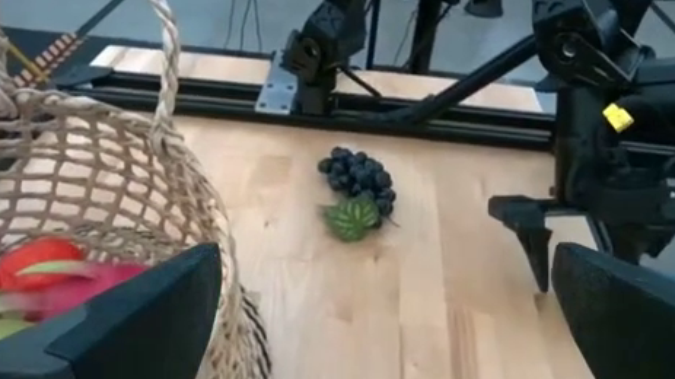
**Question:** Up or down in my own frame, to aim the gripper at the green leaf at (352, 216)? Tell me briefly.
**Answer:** Move down.

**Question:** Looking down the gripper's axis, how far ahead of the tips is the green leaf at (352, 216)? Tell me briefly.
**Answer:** About 37.7 centimetres, forward only.

